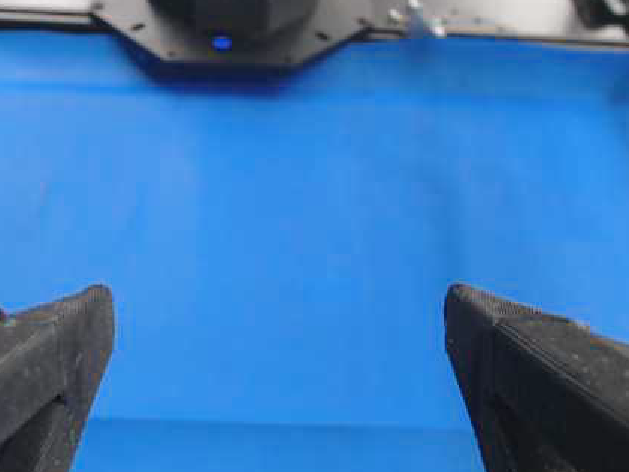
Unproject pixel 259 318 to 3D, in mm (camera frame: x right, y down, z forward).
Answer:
(-30, 45, 511)

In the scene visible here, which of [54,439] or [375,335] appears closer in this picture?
[54,439]

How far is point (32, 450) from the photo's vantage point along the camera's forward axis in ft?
0.446

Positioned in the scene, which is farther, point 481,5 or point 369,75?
point 481,5

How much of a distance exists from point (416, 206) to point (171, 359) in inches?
7.37

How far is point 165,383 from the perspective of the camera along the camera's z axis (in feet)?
1.558

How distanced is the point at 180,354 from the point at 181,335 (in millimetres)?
12

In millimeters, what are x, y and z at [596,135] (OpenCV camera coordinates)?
(190, -68, 653)

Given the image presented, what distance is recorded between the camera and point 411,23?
68.9 cm

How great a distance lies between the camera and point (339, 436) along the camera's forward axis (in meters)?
0.464

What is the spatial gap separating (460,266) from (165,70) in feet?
0.799

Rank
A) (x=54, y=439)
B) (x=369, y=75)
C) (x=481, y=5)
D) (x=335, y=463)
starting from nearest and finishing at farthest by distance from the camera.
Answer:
(x=54, y=439) → (x=335, y=463) → (x=369, y=75) → (x=481, y=5)

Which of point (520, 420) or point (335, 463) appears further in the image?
point (335, 463)

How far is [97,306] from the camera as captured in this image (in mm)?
155

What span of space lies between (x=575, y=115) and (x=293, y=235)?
235 millimetres

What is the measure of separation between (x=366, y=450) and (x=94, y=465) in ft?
0.428

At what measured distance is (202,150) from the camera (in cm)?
59.9

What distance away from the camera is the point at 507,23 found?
2.447 feet

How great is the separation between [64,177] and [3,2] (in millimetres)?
201

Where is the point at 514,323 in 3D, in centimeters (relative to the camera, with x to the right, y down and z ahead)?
(2.8, 1.2, 13.5)

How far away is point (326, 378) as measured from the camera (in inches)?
19.21

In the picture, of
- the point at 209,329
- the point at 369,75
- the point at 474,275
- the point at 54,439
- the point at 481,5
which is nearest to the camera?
the point at 54,439

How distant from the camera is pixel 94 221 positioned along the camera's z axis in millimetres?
546
